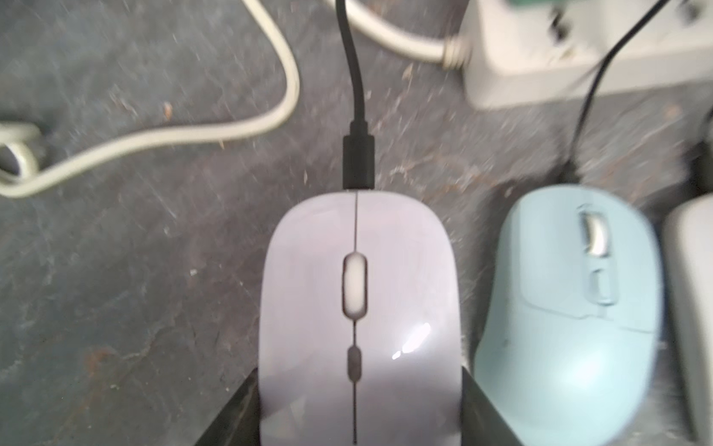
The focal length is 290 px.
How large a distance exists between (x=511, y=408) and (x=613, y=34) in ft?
0.483

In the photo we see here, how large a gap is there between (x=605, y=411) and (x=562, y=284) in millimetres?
45

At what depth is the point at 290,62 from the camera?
0.518 ft

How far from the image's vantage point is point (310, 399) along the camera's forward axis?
7.2cm

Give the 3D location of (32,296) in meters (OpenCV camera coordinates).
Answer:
(-0.191, 0.041, 0.169)

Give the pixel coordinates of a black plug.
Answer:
[358, 162]

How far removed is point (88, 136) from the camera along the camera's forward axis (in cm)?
17.2

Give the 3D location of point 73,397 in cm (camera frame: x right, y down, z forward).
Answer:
(-16.0, 9.2, 16.1)

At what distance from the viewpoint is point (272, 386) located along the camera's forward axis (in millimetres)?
74

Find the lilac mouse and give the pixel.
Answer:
(388, 267)

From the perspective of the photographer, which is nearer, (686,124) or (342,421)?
(342,421)

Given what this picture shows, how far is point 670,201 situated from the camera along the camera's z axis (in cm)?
13.6

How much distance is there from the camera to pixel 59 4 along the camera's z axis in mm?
182

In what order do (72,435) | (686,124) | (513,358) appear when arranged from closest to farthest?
(513,358) → (686,124) → (72,435)

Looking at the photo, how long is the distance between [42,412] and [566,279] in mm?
277

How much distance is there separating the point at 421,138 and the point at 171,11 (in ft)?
0.541

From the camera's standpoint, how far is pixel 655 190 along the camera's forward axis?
137 mm

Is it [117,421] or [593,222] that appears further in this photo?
[117,421]

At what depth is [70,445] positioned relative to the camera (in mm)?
159
